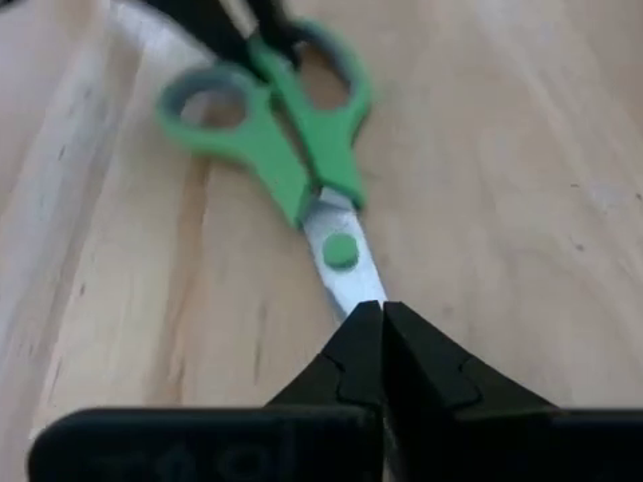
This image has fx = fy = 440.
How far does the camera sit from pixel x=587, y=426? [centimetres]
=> Close to 3.4 cm.
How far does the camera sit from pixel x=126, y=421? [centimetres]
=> Close to 3.5 cm.
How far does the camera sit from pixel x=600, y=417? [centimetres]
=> Close to 3.4 cm.
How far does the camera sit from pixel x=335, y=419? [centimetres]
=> Close to 3.5 cm.
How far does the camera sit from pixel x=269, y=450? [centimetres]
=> Close to 3.5 cm.
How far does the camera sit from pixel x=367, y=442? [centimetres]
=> Close to 3.5 cm.
